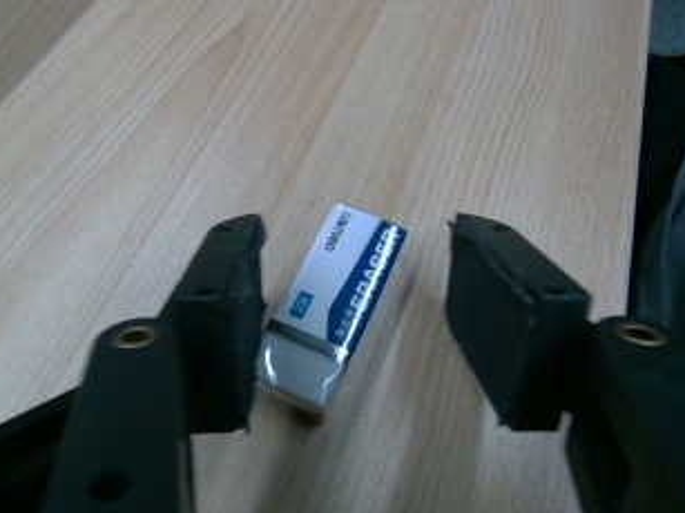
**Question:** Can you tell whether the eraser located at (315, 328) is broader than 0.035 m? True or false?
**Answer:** False.

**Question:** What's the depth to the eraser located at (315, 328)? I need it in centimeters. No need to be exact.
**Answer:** Approximately 9 cm.

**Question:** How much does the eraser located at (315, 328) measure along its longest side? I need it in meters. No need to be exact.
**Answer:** Approximately 0.04 m.

